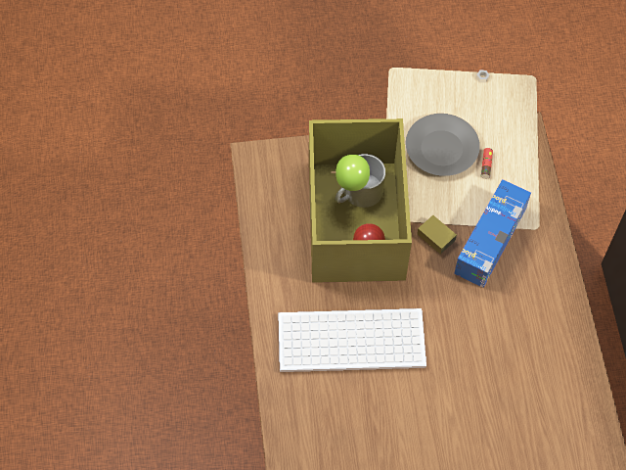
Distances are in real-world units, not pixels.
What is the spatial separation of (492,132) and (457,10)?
135.7 centimetres

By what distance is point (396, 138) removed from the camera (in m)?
2.71

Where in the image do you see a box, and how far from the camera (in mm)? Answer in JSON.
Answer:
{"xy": [492, 233], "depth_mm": 2635}

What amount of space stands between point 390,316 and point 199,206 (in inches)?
49.92

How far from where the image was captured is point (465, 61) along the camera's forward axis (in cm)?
400.2

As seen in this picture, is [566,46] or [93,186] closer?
[93,186]

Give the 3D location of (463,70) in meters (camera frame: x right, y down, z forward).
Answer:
(0.480, -0.527, 3.985)

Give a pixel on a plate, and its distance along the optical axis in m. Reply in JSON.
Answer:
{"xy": [442, 144], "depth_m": 2.822}

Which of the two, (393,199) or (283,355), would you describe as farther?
(393,199)

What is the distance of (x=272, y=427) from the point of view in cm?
250.4

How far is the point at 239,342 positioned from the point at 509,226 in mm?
1129

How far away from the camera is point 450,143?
2.82 m

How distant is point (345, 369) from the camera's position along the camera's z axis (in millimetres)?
2559

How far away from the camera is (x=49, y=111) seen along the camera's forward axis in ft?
12.79

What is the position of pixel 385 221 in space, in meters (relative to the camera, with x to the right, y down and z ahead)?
(0.159, -0.029, 2.726)

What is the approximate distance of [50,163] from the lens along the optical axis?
12.494 ft

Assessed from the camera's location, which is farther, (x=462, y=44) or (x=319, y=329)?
(x=462, y=44)

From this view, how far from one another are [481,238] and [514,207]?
108 millimetres

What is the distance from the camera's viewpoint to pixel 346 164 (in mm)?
2615
